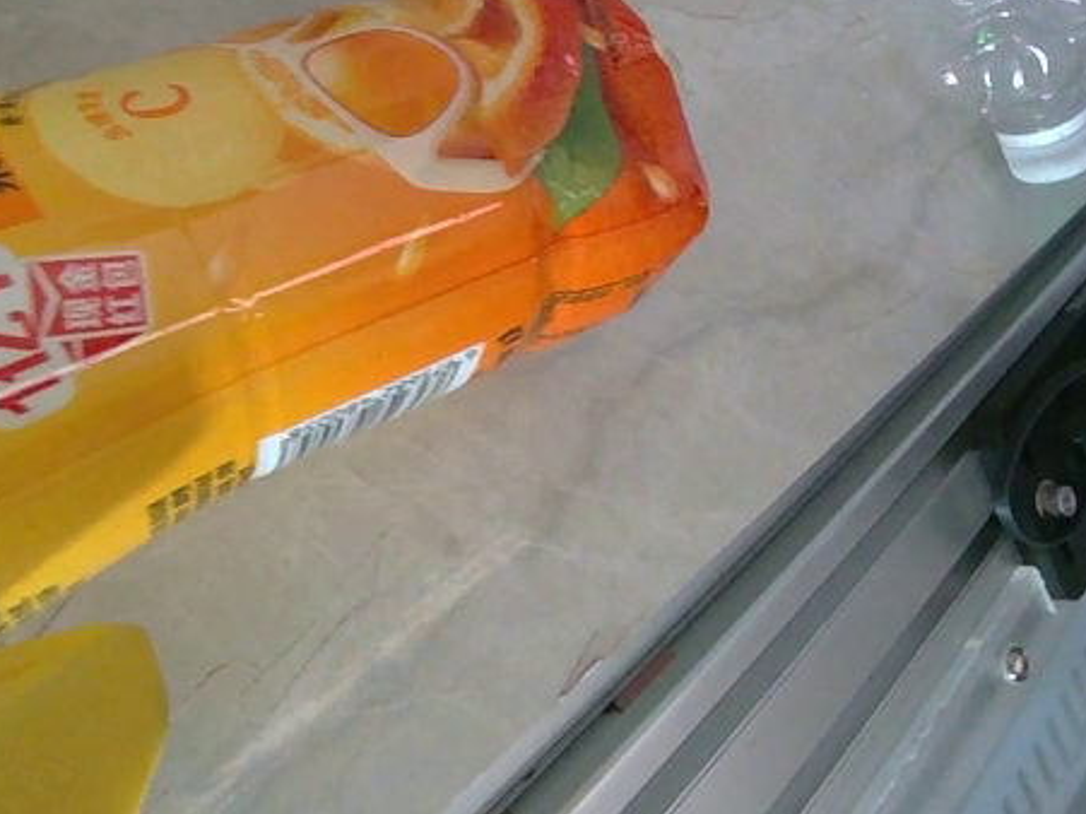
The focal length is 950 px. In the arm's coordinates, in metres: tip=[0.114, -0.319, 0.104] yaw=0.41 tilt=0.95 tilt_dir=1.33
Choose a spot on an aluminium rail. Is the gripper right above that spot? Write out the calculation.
Aluminium rail: at (834, 531)
Where the gripper would land: (296, 626)
Gap right in the image ≈ 0.139 m
Gap up in the image ≈ 0.016 m
Image right, in the arm's axes = (cos(yaw), sin(yaw)) = (cos(0.41), sin(0.41)) = (0.917, 0.399)
Image up, in the arm's axes = (-sin(yaw), cos(yaw)) = (-0.399, 0.917)
Move = gap right × image right + gap up × image up = 0.139 × (0.917, 0.399) + 0.016 × (-0.399, 0.917) = (0.121, 0.070) m
Goal = tip + move = (0.114, -0.319) + (0.121, 0.070) = (0.235, -0.249) m
Length of the move = √(0.121² + 0.070²) = 0.140 m
Lined up (within 0.02 m)? 0.140 ≥ 0.02, so no
